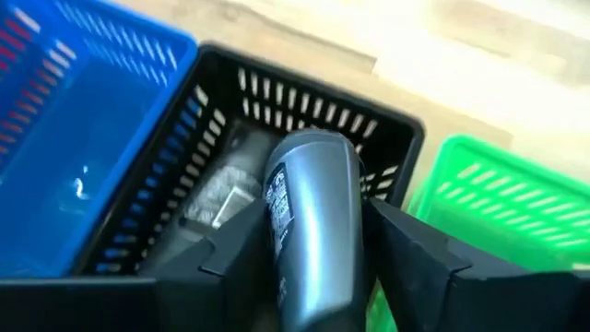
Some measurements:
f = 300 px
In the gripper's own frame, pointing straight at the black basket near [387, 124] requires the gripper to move up.
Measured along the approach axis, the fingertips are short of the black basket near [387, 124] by 1.5 inches.
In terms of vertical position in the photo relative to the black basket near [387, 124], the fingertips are further down.
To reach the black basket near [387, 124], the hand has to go right.
